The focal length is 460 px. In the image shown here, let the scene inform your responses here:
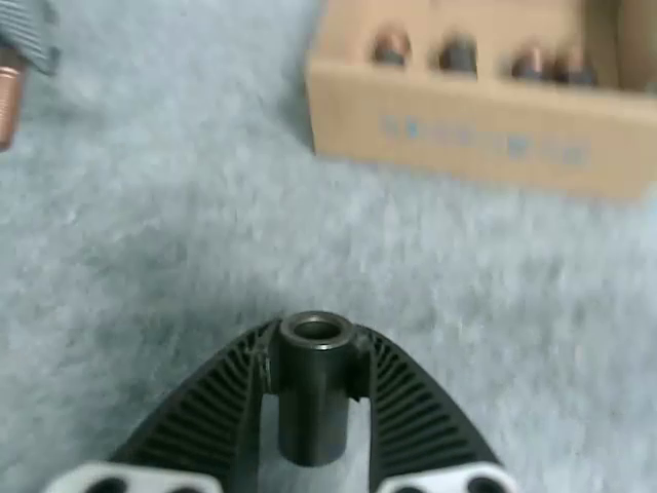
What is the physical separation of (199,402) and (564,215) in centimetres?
18.2

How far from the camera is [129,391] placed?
173 mm

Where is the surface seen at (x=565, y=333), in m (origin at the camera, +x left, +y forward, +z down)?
(-0.088, 0.182, 0.034)

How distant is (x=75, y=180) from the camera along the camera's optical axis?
232 mm

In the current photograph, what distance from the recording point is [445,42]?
0.908ft

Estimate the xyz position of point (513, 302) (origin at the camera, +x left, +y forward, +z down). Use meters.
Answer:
(-0.070, 0.189, 0.023)

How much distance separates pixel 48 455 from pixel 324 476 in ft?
0.317

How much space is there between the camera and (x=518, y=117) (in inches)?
7.24

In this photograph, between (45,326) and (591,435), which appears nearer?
(591,435)

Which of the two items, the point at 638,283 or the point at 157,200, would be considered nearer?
the point at 638,283

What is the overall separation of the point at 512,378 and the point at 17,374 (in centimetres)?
18.8

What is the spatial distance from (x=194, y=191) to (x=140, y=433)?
0.522 feet

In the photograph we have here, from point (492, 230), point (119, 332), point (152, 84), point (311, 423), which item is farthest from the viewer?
point (152, 84)

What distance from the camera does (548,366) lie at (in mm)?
175

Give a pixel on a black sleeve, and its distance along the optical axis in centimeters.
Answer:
[313,390], 11.1 centimeters

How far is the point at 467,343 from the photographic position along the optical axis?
181 millimetres

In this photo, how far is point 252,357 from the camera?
0.107 metres

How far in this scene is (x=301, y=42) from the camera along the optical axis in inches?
11.26
